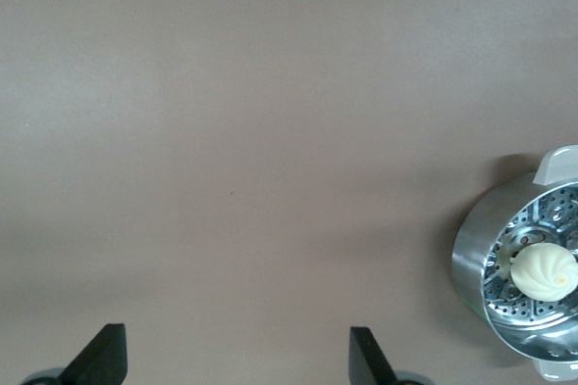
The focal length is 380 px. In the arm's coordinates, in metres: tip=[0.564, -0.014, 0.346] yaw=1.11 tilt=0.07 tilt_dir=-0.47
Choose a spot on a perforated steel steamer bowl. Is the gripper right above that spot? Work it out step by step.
Perforated steel steamer bowl: pixel (492, 234)
Where the gripper would land: (255, 194)
Offset right in the picture ≈ 0.284 m
Offset up in the picture ≈ -0.040 m
Picture right, in the arm's axes = (cos(yaw), sin(yaw)) = (cos(1.11), sin(1.11)) = (0.445, 0.896)
Picture up, in the arm's axes = (-sin(yaw), cos(yaw)) = (-0.896, 0.445)
Move = offset right × picture right + offset up × picture up = 0.284 × (0.445, 0.896) + (-0.040) × (-0.896, 0.445) = (0.162, 0.237) m
Goal = tip + move = (0.564, -0.014) + (0.162, 0.237) = (0.726, 0.223) m
Distance to move = √(0.162² + 0.237²) = 0.287 m
Lined up (within 0.02 m)? 0.287 ≥ 0.02, so no
